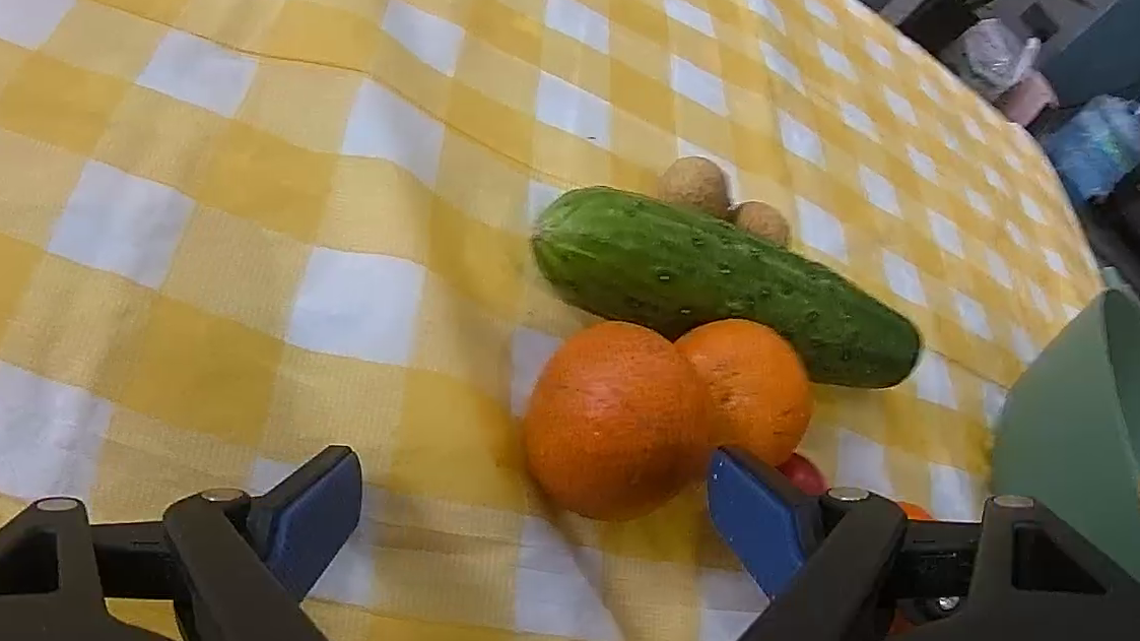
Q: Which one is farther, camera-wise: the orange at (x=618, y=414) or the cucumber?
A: The cucumber
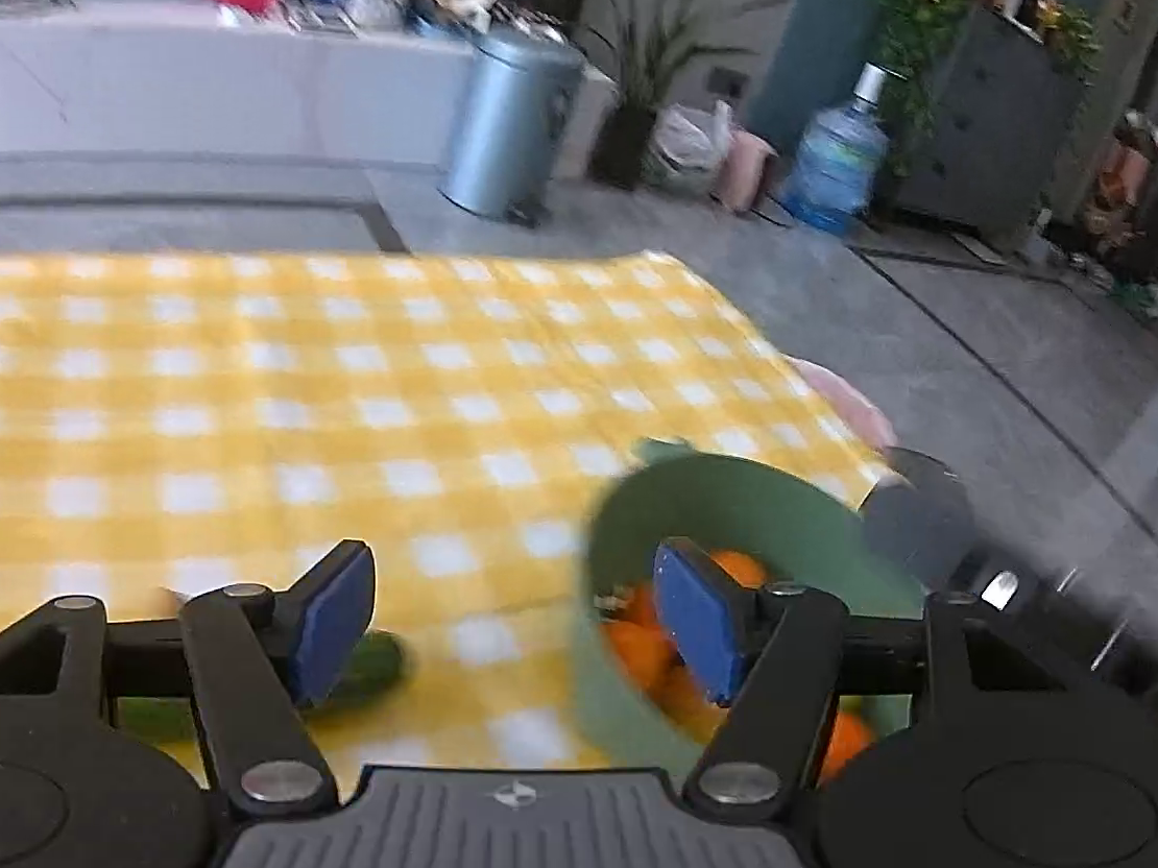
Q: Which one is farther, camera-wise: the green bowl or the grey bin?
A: The grey bin
